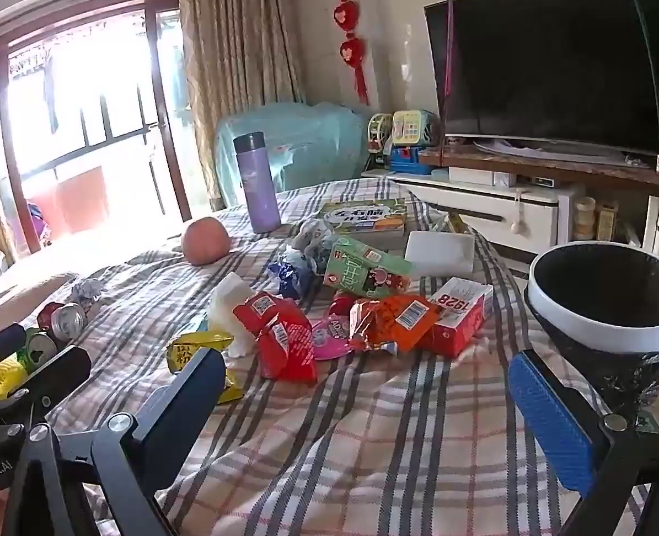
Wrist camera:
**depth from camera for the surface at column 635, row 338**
roughly 0.6 ft

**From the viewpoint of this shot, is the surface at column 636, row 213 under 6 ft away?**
yes

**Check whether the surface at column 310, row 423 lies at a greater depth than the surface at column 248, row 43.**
no

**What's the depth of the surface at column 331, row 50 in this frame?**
roughly 7.2 ft

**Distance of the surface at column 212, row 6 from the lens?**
roughly 6.3 ft

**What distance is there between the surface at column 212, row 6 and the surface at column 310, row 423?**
roughly 9.3 ft

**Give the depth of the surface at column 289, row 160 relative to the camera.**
roughly 6.0 ft

